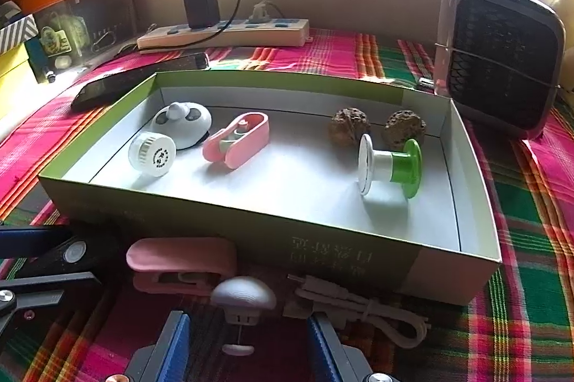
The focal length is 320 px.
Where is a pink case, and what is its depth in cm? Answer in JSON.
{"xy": [257, 136], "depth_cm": 20.1}
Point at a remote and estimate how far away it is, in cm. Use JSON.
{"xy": [103, 91], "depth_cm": 30.5}
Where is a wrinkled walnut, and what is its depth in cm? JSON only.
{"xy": [347, 124], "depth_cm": 18.7}
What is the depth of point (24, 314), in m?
0.11
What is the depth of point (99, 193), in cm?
15.0
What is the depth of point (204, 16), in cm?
38.5
